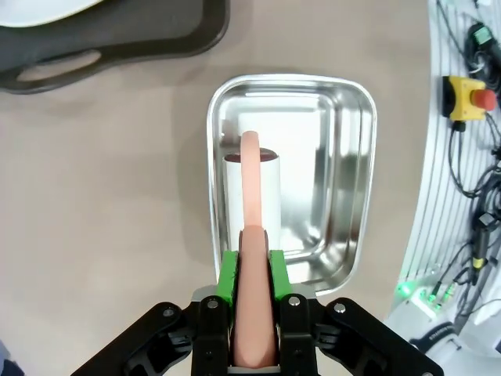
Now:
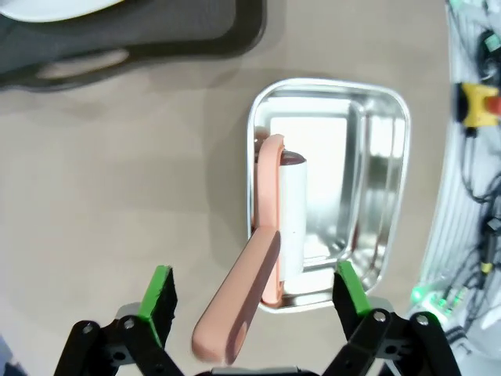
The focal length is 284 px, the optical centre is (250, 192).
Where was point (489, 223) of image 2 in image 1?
[481, 218]
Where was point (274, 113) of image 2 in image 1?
[242, 108]
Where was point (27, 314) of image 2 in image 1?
[15, 306]
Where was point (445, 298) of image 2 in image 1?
[434, 293]
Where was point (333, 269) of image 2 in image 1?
[307, 263]
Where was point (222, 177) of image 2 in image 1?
[192, 172]
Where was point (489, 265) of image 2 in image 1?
[481, 260]
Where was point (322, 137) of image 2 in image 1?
[292, 131]
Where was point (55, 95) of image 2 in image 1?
[35, 97]
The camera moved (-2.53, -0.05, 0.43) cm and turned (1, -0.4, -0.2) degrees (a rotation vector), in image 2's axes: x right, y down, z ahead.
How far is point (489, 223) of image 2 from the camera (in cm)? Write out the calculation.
Same point in image 1: (481, 218)
Lens distortion: too large to triangulate
Estimated depth ≈ 50.6 cm
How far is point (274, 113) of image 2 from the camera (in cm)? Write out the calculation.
Same point in image 1: (242, 108)
Lens distortion: small
With the camera's turn undone = (242, 108) rotated by (-1, 0.4, 0.2) degrees = (244, 113)
Shift in x = 244 − 274 = -30 px
Pixels from centre = 244 − 250 = -6 px
Depth = (focal length × move right − pixels from centre × move ahead) / shift = (284 × (-2.53) − (-6) × 0.43) / (-30) = (-718.52 − (-2.58)) / (-30) = -715.94 / (-30) = 23.9 cm
